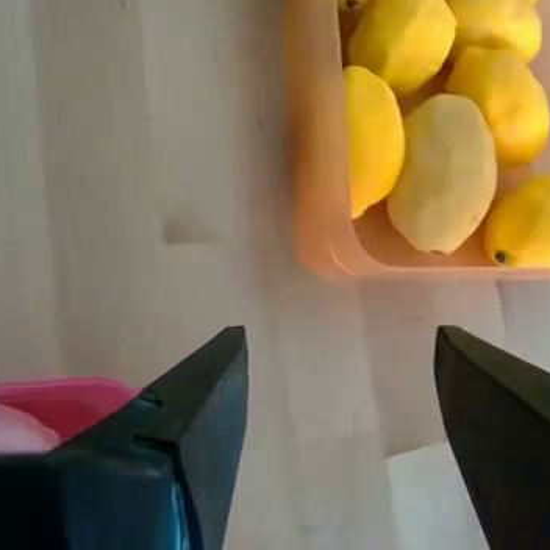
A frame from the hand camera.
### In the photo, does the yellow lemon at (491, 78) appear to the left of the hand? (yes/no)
no

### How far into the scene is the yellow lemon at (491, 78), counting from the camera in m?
around 0.270 metres

